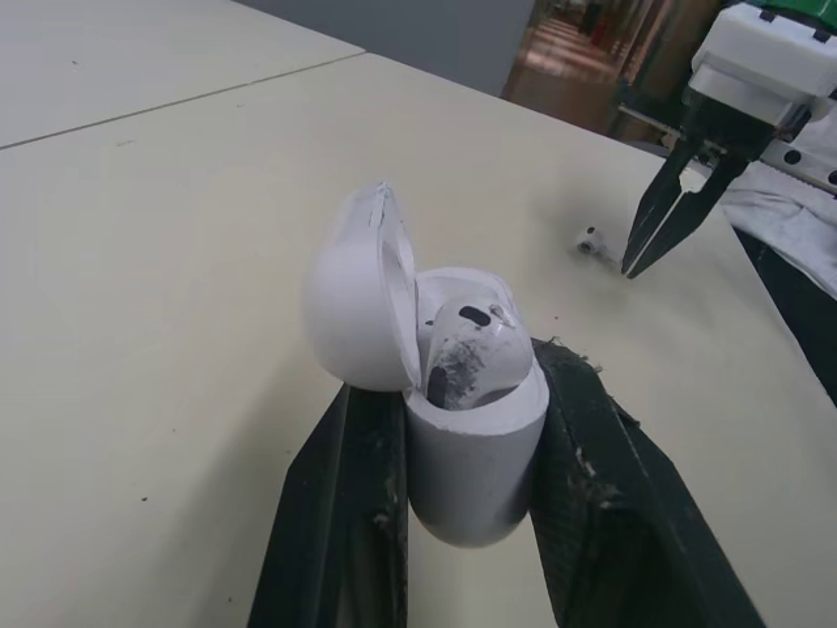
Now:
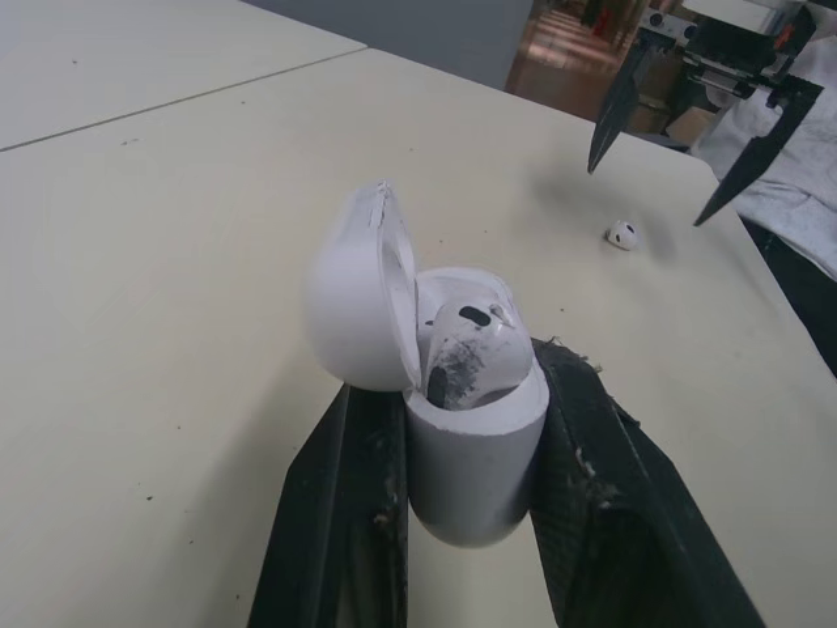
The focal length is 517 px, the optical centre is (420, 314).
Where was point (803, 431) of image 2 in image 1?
[794, 440]
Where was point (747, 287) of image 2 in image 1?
[740, 297]
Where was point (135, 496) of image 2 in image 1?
[128, 498]
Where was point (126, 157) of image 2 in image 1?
[124, 157]
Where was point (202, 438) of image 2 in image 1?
[196, 441]
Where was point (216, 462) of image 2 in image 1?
[210, 465]
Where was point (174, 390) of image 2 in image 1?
[169, 392]
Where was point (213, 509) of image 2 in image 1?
[207, 512]
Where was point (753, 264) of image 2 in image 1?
[747, 275]
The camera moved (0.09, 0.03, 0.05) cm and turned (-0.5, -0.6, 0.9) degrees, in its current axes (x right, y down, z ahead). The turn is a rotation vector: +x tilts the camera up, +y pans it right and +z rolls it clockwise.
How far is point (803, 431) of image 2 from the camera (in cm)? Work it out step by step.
Match in image 1: (794, 440)
Lens distortion: small
With the camera's turn undone = (794, 440) rotated by (0.5, 0.6, -0.9) degrees = (803, 430)
Disparity in y = 430 - 431 = -1 px, too small to triangulate
Depth by eye ≈ 21.8 cm
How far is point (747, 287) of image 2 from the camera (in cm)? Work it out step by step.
Match in image 1: (740, 297)
Lens distortion: small
With the camera's turn undone = (740, 297) rotated by (0.5, 0.6, -0.9) degrees = (747, 287)
Disparity in x = 747 - 747 = 0 px, too small to triangulate
Depth by eye ≈ 31.9 cm
